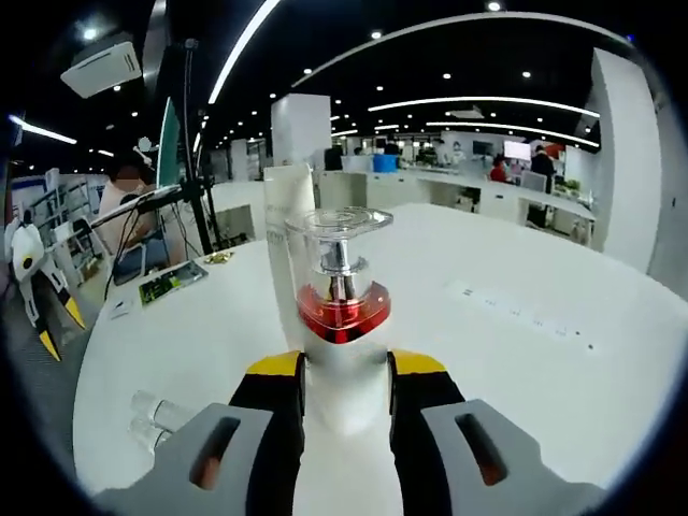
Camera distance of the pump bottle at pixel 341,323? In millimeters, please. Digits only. 87
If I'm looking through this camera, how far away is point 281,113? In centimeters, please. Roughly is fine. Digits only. 394
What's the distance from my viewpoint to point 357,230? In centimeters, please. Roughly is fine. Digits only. 9
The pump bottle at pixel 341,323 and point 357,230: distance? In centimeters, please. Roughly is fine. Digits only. 4
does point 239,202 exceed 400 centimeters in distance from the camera No
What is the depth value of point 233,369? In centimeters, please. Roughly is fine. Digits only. 20
